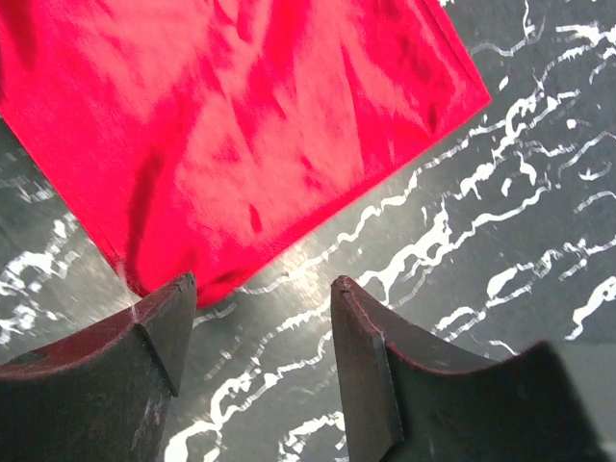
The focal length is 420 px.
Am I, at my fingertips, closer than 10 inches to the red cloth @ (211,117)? yes
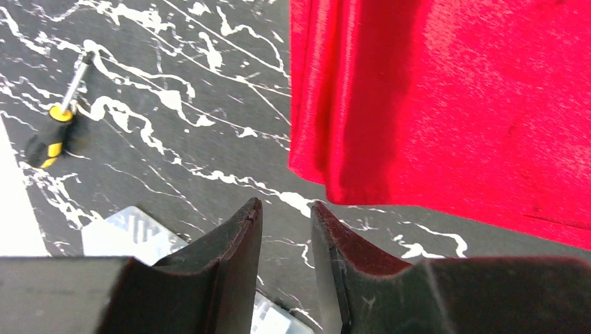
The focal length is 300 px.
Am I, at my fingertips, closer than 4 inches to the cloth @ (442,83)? yes
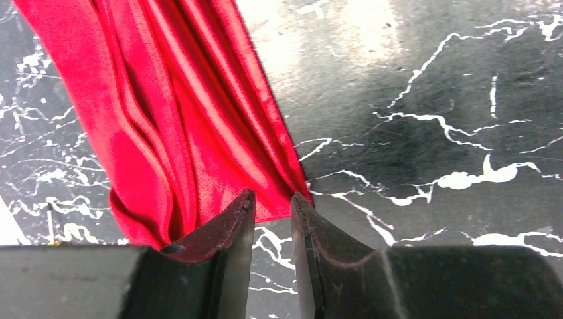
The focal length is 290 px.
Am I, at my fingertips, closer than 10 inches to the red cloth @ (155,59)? yes
